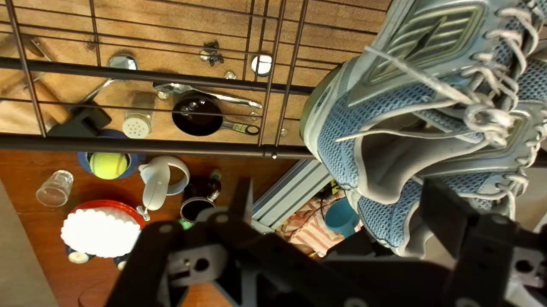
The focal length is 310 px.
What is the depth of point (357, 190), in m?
0.240
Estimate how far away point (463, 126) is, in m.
0.205
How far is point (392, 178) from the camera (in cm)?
25.4
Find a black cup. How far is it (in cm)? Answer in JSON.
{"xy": [202, 190], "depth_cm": 66.1}
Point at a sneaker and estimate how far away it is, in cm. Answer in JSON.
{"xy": [394, 120], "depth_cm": 23.0}
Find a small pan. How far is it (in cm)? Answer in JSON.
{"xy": [198, 125], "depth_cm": 61.4}
